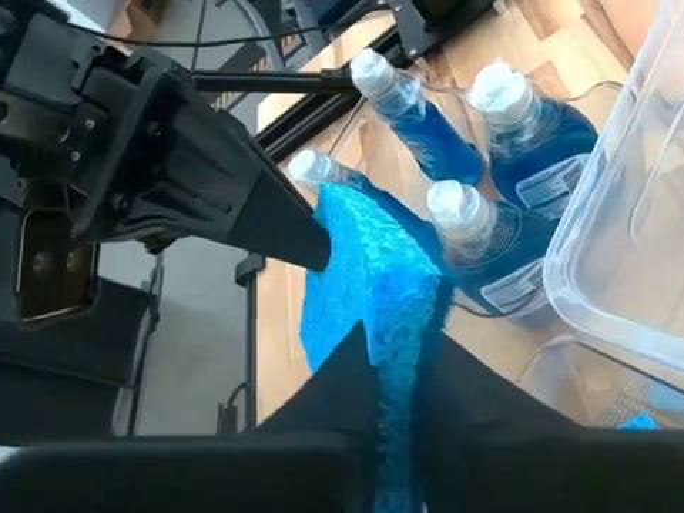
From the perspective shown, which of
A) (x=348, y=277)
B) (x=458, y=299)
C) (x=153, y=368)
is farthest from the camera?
(x=153, y=368)

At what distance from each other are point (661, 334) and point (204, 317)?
228.0cm

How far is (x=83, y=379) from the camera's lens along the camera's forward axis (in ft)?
7.499

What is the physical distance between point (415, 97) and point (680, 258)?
0.226 meters

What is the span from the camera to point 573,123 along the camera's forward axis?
0.292 metres

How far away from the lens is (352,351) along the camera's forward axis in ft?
0.281

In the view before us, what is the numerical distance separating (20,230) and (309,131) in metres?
0.551

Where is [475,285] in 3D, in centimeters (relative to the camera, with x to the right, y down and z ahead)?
(8.6, 1.9, 29.9)

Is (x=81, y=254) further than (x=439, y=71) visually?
No

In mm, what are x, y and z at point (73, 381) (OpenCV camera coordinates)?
(-1309, 609, 2254)

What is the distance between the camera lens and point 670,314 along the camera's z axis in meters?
0.307

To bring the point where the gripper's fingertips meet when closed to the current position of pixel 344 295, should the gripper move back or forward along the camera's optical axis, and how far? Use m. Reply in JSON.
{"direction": "forward", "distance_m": 0.024}

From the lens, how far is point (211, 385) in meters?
2.036

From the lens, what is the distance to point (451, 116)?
0.515 m

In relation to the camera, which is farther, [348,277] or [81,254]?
[81,254]

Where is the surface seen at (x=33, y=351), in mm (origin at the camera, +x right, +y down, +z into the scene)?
(-1434, 442, 2151)

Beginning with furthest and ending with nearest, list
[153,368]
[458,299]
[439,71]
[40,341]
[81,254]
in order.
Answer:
[153,368] → [40,341] → [439,71] → [458,299] → [81,254]

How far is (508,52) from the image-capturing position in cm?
49.7

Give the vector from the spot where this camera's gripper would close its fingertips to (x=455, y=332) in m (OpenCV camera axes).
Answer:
(0.088, 0.048, 0.298)

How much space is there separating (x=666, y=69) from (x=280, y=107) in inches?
24.27

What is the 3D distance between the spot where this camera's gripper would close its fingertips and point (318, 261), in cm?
5.9

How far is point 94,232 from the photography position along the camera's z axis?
0.145m

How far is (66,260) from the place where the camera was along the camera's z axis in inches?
7.23

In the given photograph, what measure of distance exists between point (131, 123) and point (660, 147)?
0.381 metres

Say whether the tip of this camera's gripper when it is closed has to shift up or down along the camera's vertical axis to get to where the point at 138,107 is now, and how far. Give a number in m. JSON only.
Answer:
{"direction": "up", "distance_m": 0.064}

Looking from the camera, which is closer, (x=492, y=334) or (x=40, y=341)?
(x=492, y=334)

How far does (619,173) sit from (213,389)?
2016 mm
